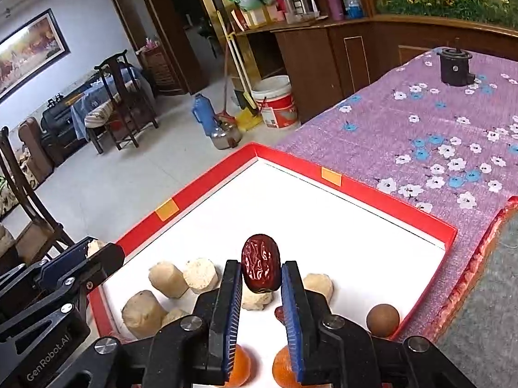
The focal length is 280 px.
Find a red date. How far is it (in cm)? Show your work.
Location: (260, 254)
Edge pixels: (258, 234), (263, 292)
Apparent size = √((263 − 258)² + (292 − 234)²) = 58 px
True size ≈ 2.6 cm
Distance = focal length × true size / apparent size = 280 × 2.6 / 58 = 12.6 cm
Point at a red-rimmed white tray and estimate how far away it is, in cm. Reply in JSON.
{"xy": [383, 250], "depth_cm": 21.7}
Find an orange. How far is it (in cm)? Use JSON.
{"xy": [283, 374], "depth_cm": 14.5}
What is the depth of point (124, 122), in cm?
272.7
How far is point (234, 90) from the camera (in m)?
2.35
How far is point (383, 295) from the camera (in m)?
0.19
